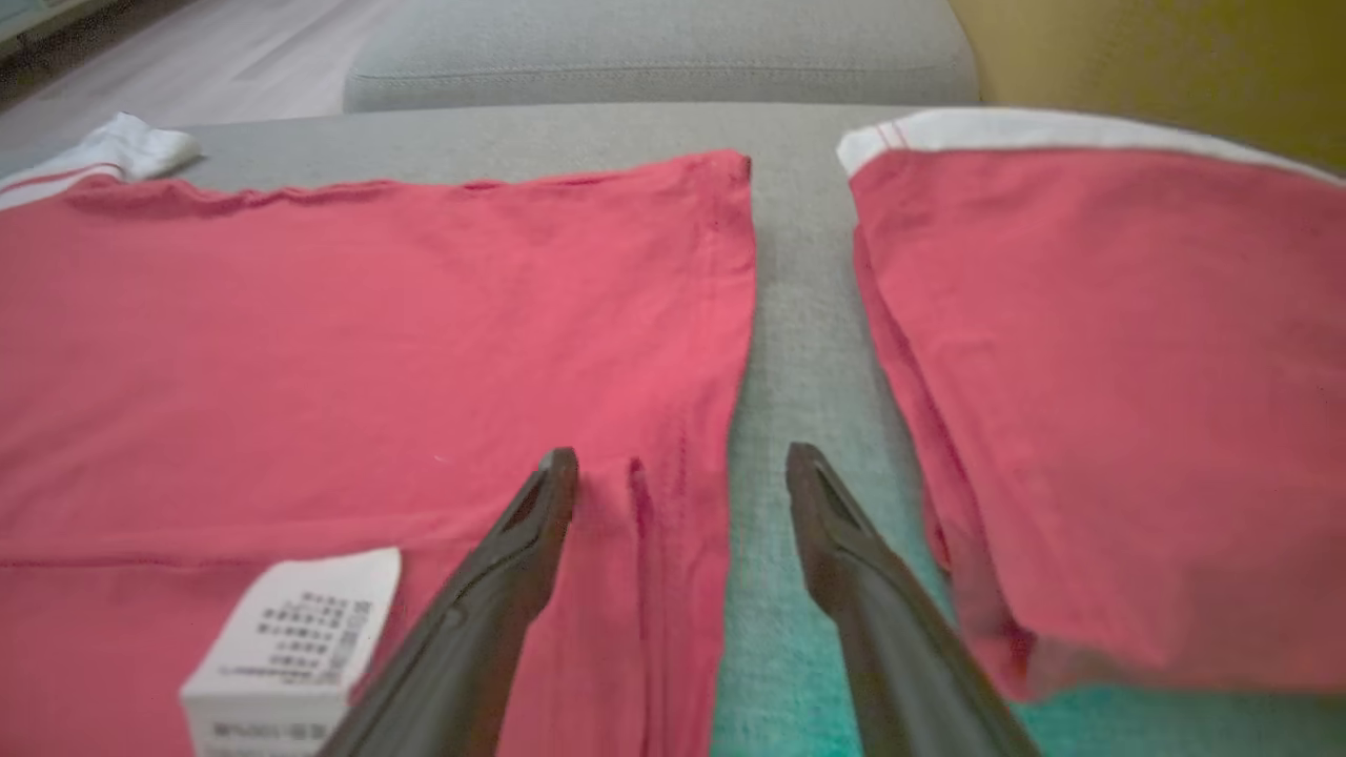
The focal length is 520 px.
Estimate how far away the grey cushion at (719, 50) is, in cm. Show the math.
Actual size: about 49.7 cm
Opposite edges: (358, 56), (968, 47)
Apparent size = sqrt((968 - 358)^2 + (56 - 47)^2) = 610 px
Depth = focal length * actual size / apparent size = 520 * 49.7 / 610 = 42.4 cm
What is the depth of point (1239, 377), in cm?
9.5
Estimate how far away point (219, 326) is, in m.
0.158
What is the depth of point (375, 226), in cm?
18.3
